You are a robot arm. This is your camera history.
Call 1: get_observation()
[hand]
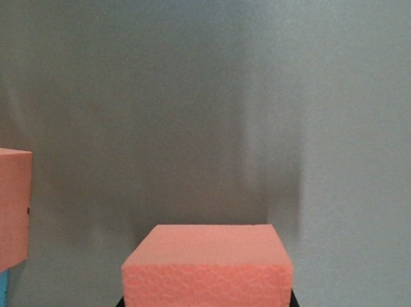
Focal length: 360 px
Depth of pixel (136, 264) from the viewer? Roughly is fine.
12 centimetres.
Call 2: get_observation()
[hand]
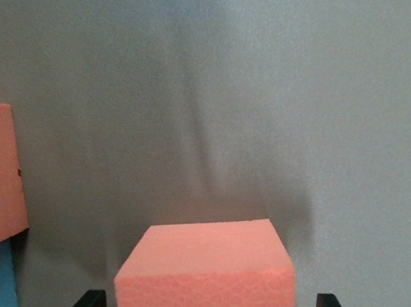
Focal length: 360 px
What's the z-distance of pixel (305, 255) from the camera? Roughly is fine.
17 centimetres.
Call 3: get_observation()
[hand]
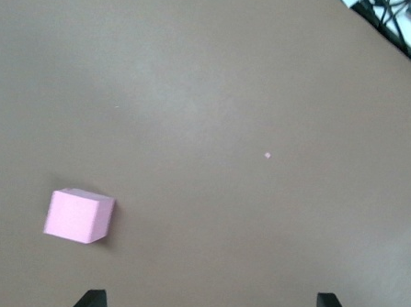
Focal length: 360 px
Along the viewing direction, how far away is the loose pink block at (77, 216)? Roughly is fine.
48 centimetres.
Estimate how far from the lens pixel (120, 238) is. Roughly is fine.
53 centimetres.
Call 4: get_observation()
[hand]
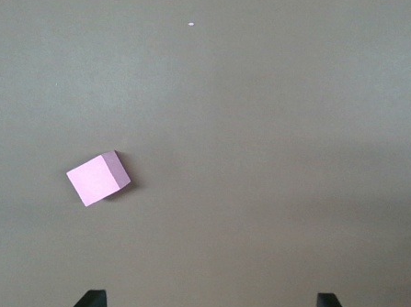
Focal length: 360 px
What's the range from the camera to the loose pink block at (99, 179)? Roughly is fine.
55 centimetres.
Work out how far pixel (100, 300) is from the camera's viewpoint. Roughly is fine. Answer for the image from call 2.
14 centimetres.
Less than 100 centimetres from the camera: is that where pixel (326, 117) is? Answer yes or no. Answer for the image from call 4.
Yes.
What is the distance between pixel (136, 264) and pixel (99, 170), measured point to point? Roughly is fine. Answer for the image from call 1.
9 centimetres.
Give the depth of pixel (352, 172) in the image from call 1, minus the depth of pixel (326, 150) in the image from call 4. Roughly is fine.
-39 centimetres.
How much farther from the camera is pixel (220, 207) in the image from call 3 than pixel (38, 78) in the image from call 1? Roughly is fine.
33 centimetres.
